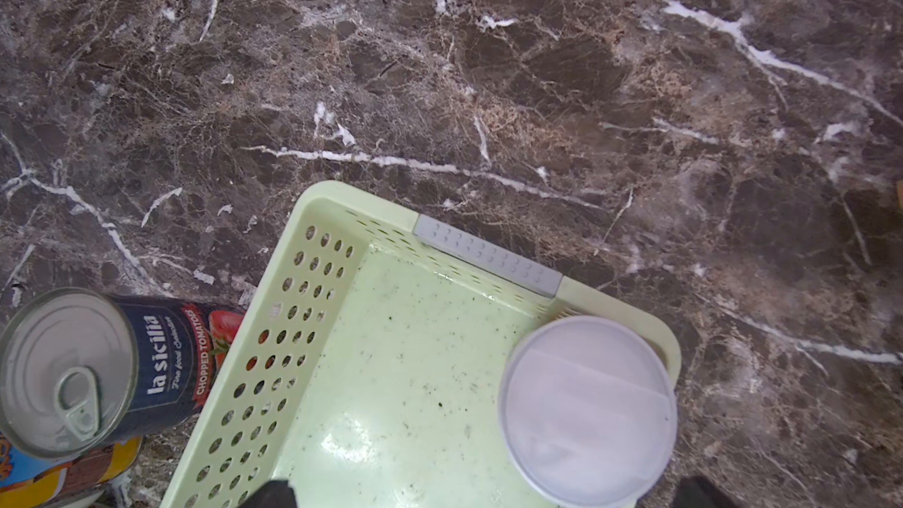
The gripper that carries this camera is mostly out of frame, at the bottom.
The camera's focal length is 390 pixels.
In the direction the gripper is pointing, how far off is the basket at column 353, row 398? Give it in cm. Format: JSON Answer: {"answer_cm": 14.9}
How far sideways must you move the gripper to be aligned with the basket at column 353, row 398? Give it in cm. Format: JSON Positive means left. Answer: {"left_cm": 9.1}
